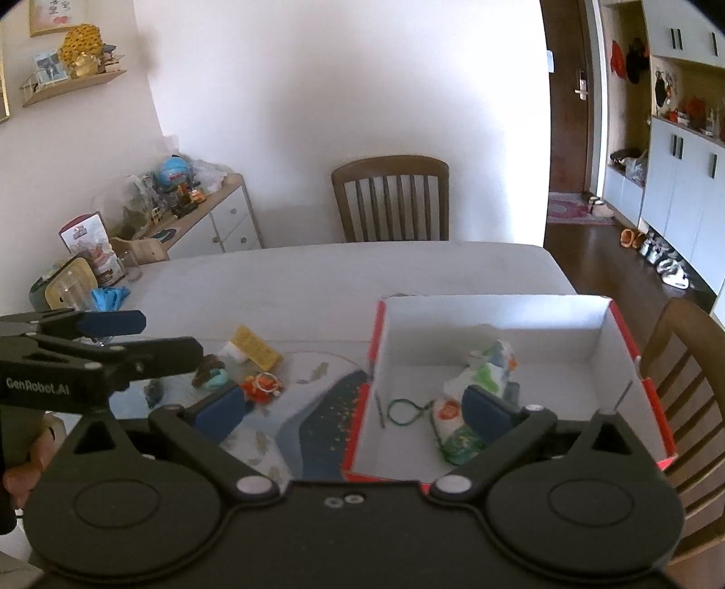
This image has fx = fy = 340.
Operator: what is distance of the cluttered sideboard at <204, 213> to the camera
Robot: 107.1 cm.
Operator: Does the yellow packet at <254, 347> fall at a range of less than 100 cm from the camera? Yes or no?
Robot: Yes.
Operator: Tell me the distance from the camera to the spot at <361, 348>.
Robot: 47.5 cm.
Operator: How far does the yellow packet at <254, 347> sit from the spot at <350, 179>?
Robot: 96.0 cm.
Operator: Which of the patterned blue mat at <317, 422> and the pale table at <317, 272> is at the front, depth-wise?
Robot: The patterned blue mat.
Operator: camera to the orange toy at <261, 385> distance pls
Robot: 41.7 cm.
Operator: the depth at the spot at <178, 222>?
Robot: 103.6 cm.
